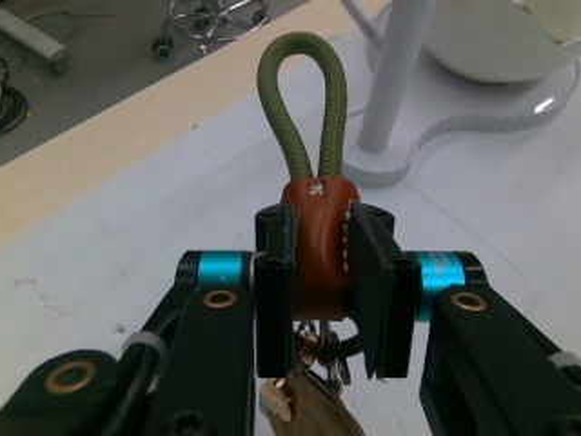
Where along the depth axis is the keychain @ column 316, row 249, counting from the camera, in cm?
About 9.0 centimeters.
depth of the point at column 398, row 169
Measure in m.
About 0.257 meters.
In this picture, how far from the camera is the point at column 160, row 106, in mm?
About 323 millimeters.
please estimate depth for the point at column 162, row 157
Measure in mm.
About 271 millimeters.
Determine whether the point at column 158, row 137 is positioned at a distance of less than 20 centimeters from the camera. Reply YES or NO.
NO.
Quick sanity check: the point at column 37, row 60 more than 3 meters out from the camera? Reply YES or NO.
NO.
